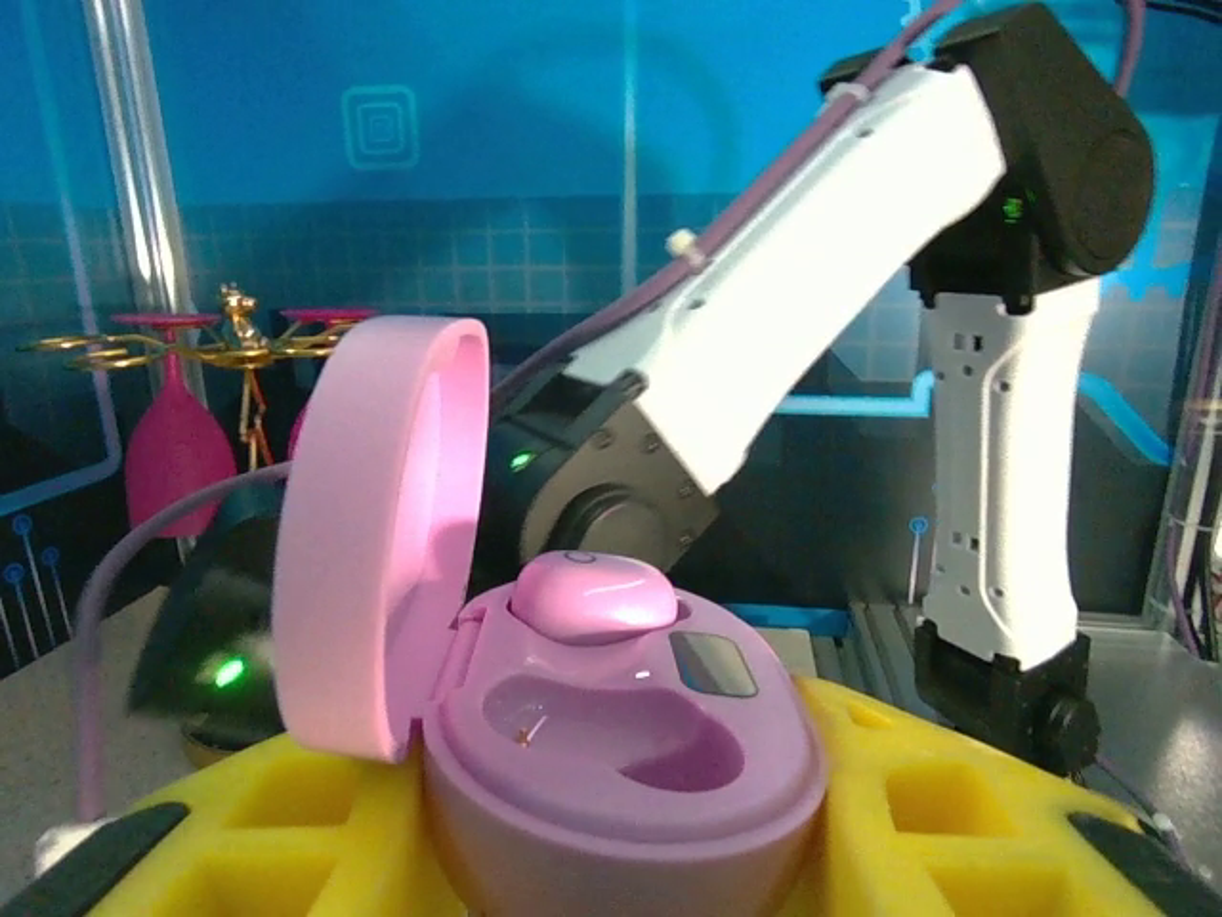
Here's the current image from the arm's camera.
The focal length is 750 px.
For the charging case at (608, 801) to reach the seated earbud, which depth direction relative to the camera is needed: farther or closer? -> farther
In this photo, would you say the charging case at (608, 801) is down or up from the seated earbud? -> down
